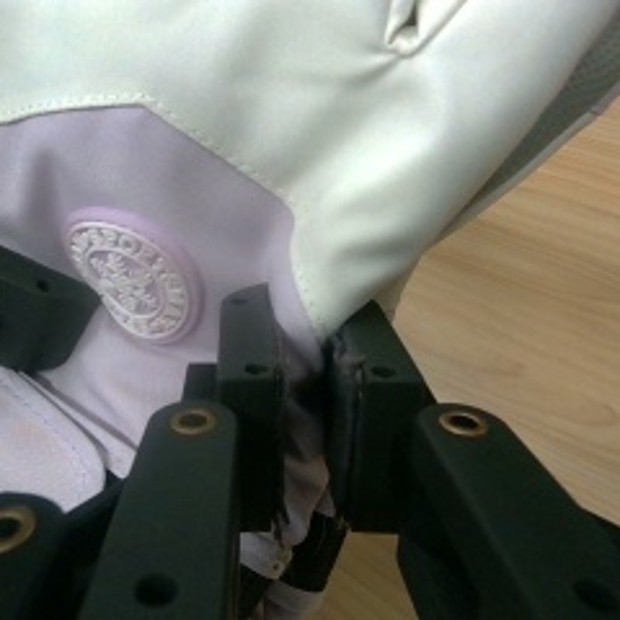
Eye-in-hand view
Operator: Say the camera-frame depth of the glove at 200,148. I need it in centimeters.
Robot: ~9 cm.
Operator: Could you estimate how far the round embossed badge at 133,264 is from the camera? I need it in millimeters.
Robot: ~98 mm.
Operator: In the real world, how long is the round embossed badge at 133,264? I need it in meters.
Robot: ~0.03 m.
